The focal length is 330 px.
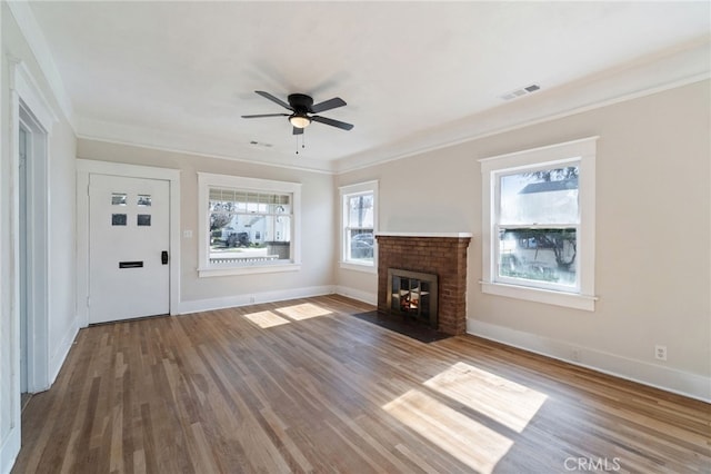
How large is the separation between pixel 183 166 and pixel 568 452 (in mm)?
5744

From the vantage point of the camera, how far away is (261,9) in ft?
7.21

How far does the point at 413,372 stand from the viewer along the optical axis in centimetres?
315

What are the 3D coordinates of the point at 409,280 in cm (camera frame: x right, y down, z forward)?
(81, 66, 493)

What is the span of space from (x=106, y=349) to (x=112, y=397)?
133 cm

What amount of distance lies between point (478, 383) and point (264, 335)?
8.54 ft

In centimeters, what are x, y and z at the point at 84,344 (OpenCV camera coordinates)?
(-318, 126, 385)

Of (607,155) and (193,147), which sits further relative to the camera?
(193,147)

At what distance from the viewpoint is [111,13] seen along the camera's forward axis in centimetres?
226

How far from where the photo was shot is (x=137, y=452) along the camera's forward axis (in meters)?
1.98

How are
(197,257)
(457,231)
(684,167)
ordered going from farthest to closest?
(197,257) → (457,231) → (684,167)

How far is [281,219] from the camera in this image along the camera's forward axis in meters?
6.37

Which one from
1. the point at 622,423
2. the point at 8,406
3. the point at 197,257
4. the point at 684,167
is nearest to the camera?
the point at 8,406

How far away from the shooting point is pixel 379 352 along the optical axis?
366 centimetres

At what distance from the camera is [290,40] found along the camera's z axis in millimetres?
2535

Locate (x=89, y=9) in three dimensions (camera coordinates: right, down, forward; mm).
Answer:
(-1814, -1549, 2230)

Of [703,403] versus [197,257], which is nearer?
[703,403]

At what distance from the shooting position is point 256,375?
3.06 meters

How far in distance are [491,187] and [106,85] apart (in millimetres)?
4437

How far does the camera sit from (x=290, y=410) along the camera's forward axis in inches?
97.6

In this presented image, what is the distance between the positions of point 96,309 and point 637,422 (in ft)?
19.9

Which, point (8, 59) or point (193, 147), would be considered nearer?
point (8, 59)

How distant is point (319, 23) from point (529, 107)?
8.45ft
